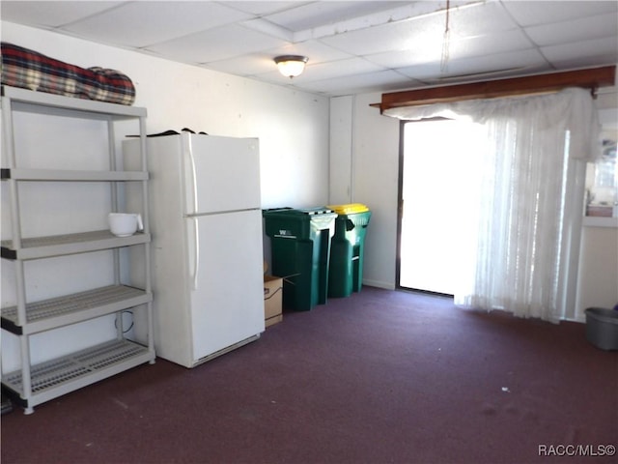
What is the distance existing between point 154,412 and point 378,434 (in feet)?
4.39

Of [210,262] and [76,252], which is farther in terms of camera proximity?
[210,262]

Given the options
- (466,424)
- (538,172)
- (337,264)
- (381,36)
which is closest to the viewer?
(466,424)

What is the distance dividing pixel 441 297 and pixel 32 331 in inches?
157

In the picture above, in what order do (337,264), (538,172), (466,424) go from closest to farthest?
(466,424) → (538,172) → (337,264)

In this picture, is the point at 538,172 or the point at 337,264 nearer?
the point at 538,172

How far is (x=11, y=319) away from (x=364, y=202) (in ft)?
12.8

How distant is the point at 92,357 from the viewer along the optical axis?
3211 mm

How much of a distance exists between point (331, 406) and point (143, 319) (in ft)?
5.37

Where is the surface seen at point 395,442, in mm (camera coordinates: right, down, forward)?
(469, 1140, 2414)

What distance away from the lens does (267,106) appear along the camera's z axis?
474 cm

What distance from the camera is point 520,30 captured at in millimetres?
2990

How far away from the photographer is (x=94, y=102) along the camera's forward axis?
2812mm

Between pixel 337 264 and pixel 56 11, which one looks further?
pixel 337 264

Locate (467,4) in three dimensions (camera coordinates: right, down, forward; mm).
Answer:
(905, -1295, 2533)

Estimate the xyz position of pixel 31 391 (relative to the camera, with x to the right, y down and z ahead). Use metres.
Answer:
(-1.67, 0.96, 2.67)

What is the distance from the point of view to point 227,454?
2.31 metres

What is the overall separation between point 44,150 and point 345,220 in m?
2.91

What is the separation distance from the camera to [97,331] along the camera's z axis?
11.1 ft

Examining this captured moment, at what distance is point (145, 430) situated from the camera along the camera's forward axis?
8.27 ft

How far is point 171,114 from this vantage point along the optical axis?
12.4ft

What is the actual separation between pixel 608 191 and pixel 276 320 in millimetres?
3253

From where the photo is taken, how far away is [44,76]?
2592 mm
